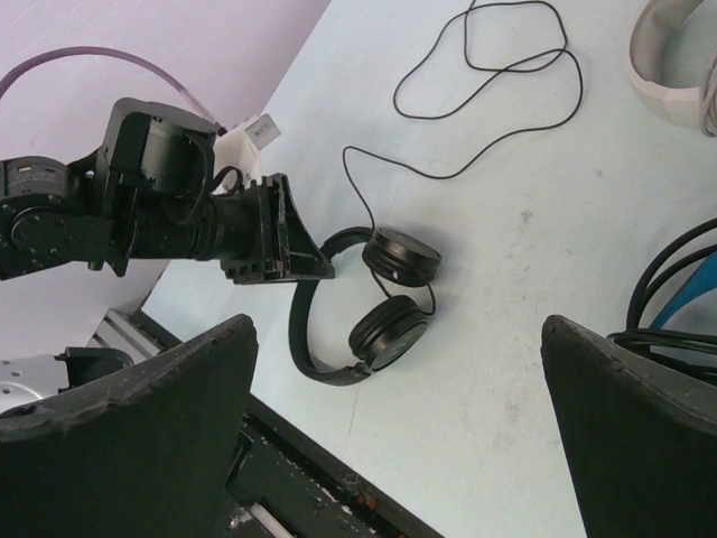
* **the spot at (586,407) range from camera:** 109 millimetres.
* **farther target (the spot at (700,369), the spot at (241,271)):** The spot at (241,271).
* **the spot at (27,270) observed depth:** 322 millimetres.
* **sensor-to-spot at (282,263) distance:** 435 millimetres.
